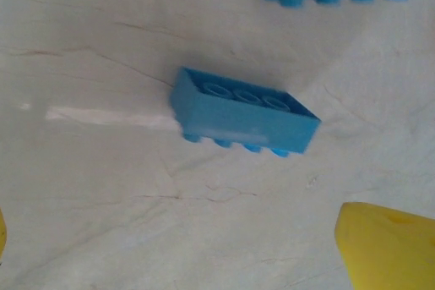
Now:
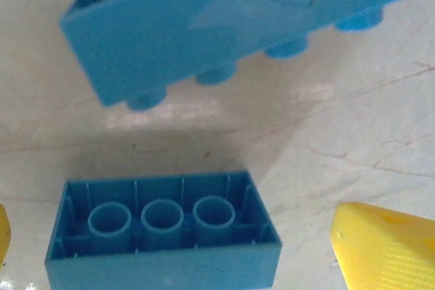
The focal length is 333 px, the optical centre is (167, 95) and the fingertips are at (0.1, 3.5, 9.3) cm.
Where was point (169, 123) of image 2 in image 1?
[257, 42]
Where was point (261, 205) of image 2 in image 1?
[302, 106]
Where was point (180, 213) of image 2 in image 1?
[256, 98]
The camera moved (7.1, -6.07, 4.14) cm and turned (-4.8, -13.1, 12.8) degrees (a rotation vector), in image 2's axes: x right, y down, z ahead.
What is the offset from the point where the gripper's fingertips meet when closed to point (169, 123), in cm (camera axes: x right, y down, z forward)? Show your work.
In image 1: (257, 42)
Lens distortion: small
With the camera's turn undone = (257, 42) rotated by (4.8, 13.1, -12.8) degrees = (328, -23)
Disparity in x = 328 - 169 = 159 px
Pixels from centre = 328 - 167 = 161 px
Depth = (focal length × move right - pixels from centre × move ahead) / disparity = (333 × 7.1 - 161 × 4.14) / 159 = (2364.3 - 666.54) / 159 = 1697.76 / 159 = 10.7 cm
Right of the camera = (x - centre x) × depth / focal length = (169 - 167) × 10.7 / 333 = 0.1 cm
Down from the camera = (y - centre y) × depth / focal length = (123 - 95) × 10.7 / 333 = 0.9 cm
Offset = (right, down, depth) - fingertips = (0.1, 0.9, 10.7) - (0.1, 3.5, 9.3) = (0.0, -2.6, 1.4) cm
Between the fingers? no
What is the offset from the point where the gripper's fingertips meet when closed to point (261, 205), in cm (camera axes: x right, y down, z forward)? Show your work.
In image 1: (302, 106)
Lens distortion: small
With the camera's turn undone = (302, 106) rotated by (4.8, 13.1, -12.8) degrees = (398, 34)
Disparity in y = 34 - 205 = -171 px
Pixels from centre = 34 - 95 = -61 px
Depth = (focal length × move down - pixels from centre × move ahead) / disparity = (333 × (-6.07) - (-61) × 4.14) / (-171) = (-2021.31 - (-252.54)) / (-171) = -1768.77 / (-171) = 10.3 cm
Right of the camera = (x - centre x) × depth / focal length = (261 - 167) × 10.3 / 333 = 2.9 cm
Down from the camera = (y - centre y) × depth / focal length = (205 - 95) × 10.3 / 333 = 3.4 cm
Offset = (right, down, depth) - fingertips = (2.9, 3.4, 10.3) - (0.1, 3.5, 9.3) = (2.8, -0.1, 1.0) cm
Between the fingers? maybe
